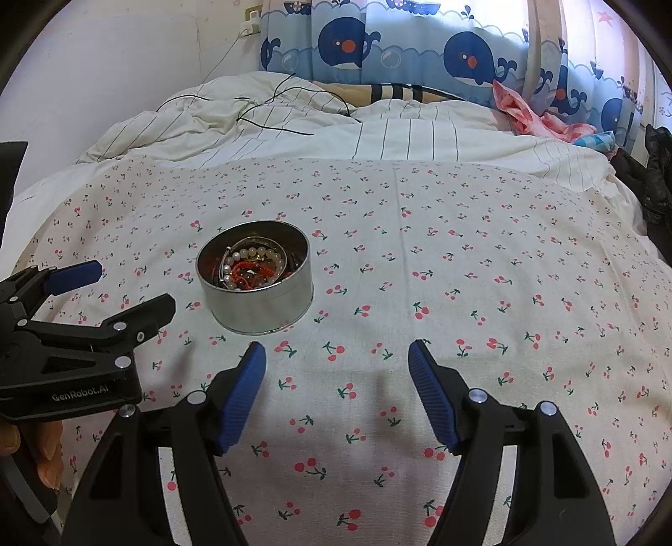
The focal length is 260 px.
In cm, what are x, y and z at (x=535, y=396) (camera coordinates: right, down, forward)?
(14.6, 8.5, 13.5)

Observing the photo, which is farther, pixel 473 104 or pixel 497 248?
pixel 473 104

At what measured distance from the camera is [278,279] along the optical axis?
0.669ft

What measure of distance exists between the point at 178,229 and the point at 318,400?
0.266m

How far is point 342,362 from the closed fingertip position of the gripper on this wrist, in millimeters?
42

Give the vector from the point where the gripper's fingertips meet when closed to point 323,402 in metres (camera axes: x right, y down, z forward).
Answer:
(-0.010, 0.040, 0.021)

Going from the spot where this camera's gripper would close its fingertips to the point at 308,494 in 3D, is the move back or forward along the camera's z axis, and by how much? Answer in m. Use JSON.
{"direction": "back", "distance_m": 0.019}

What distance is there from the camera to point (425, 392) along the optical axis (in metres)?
0.090

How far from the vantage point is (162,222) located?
0.298m

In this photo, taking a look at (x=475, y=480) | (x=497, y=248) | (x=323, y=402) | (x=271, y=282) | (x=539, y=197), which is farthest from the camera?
(x=539, y=197)

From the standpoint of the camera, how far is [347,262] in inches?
9.78

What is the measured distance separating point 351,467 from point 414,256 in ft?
0.622

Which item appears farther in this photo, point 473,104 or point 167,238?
point 473,104

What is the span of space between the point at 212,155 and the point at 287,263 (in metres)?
0.506

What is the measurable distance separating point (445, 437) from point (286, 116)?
31.78 inches

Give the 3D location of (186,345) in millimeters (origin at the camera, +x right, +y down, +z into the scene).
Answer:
(-122, 52, 179)

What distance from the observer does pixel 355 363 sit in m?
0.166

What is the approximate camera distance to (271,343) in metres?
0.186

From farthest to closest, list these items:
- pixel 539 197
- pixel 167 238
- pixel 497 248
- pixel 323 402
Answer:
pixel 539 197 > pixel 167 238 > pixel 497 248 > pixel 323 402

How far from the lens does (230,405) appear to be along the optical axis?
0.072m

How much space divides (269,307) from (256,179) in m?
0.280

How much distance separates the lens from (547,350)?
0.147m

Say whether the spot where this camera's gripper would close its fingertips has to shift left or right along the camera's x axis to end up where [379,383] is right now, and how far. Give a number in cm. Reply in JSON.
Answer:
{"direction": "right", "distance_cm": 2.6}

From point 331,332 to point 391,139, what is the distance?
1.570 feet

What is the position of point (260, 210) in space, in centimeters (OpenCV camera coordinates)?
(-10.2, -9.5, 32.4)

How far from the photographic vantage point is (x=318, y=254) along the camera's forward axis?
0.861ft

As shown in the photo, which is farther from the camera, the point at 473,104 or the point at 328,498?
the point at 473,104
